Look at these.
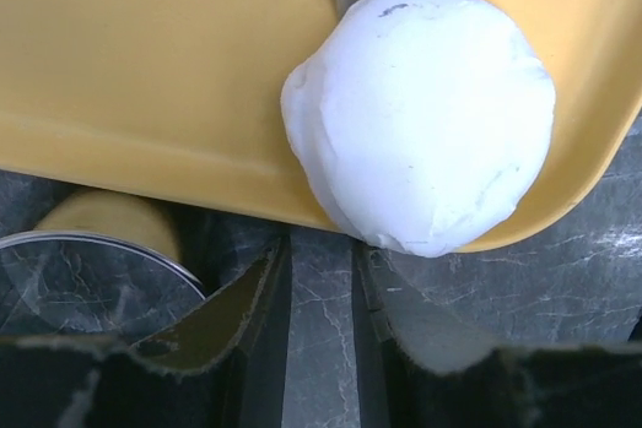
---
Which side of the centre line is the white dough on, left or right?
right
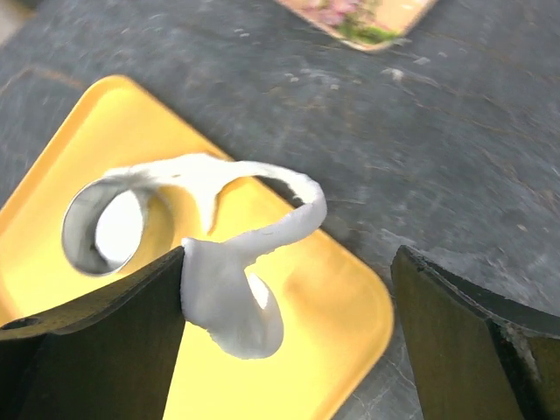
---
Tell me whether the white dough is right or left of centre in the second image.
left
